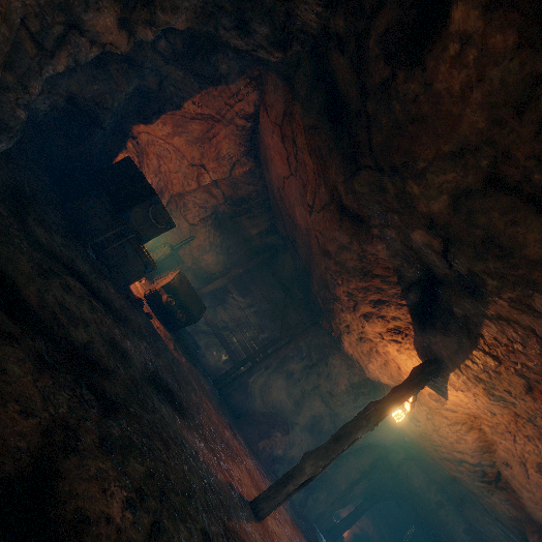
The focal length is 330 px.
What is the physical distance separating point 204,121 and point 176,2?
17.5ft

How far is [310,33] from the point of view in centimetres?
523

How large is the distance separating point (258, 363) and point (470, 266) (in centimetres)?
872

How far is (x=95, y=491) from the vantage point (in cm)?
218

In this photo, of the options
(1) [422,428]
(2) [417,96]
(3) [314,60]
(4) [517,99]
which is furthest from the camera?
(1) [422,428]

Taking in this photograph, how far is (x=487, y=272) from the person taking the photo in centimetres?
428

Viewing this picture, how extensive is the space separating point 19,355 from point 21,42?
14.6ft

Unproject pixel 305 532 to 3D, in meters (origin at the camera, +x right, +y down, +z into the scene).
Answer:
(1.14, 8.56, 10.35)

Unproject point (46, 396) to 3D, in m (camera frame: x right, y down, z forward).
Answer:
(-1.63, 0.92, 2.45)

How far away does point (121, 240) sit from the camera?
740 cm

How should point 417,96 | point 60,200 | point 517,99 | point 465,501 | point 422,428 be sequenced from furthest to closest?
point 465,501
point 422,428
point 60,200
point 417,96
point 517,99

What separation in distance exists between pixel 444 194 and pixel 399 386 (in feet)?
14.2

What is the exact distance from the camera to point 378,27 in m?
3.93

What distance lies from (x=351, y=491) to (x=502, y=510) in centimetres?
775

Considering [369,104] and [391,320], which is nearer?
[369,104]

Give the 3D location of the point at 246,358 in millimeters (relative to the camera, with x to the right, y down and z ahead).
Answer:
(-869, 3206, 11961)

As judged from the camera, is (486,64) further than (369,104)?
No

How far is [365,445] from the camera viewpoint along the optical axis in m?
15.2

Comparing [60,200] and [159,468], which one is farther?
[60,200]

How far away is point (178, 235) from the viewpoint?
12879 millimetres

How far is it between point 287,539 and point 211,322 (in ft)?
24.0

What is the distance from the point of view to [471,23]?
3093 millimetres

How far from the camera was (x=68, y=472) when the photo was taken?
213 centimetres
